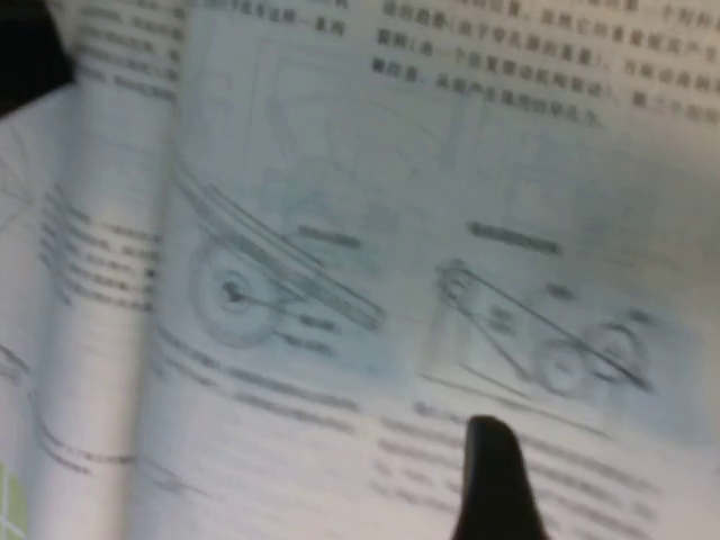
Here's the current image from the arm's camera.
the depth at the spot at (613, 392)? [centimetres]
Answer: Roughly 14.3 cm from the viewpoint.
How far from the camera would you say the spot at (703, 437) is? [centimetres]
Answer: Somewhere near 13.7 cm.
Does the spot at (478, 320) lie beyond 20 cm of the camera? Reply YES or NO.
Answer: NO
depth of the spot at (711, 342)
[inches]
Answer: It's roughly 5.3 in from the lens.
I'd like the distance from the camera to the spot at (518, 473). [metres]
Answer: The camera is 0.096 m from the spot at (518, 473).
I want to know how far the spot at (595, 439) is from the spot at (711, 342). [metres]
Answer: Approximately 0.031 m.
